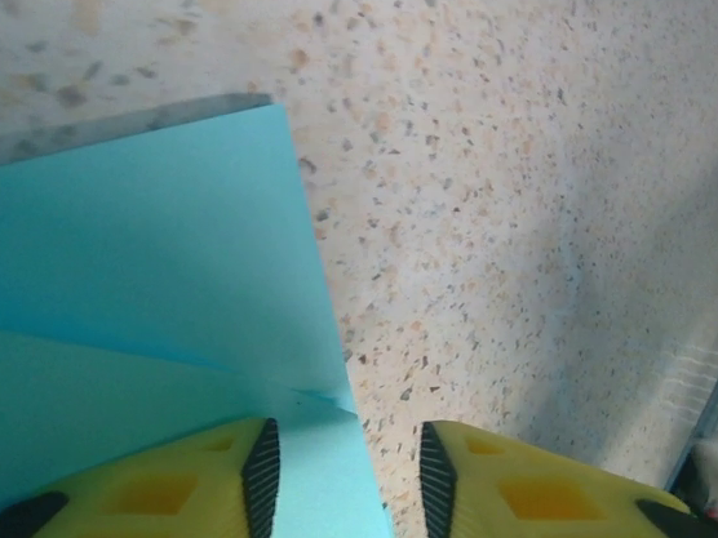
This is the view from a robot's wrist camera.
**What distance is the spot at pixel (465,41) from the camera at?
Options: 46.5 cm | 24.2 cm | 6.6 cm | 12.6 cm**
12.6 cm

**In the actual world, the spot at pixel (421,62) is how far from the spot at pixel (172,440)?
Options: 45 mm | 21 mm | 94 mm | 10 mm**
94 mm

